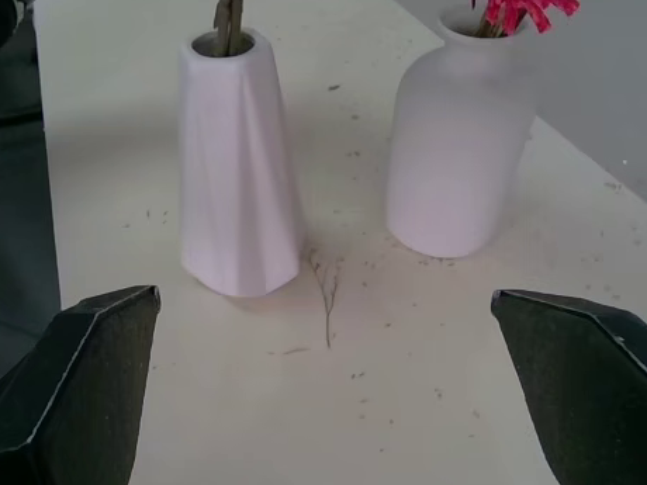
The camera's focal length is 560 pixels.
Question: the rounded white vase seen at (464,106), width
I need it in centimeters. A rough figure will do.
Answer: ~7 centimeters

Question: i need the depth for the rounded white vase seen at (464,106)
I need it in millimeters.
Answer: ~285 millimeters

